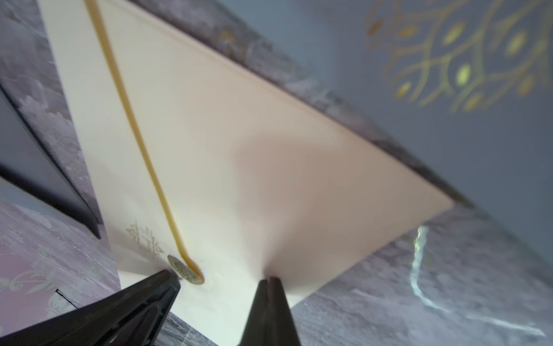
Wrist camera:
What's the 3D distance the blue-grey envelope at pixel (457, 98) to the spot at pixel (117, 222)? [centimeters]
15.8 centimeters
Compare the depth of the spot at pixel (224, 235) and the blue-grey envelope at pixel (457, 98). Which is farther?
The spot at pixel (224, 235)
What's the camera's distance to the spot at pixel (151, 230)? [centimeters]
11.2 centimeters
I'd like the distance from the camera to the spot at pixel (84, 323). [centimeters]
10.2 centimeters
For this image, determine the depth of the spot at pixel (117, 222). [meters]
0.124 meters
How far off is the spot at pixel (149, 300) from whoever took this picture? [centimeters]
12.1 centimeters
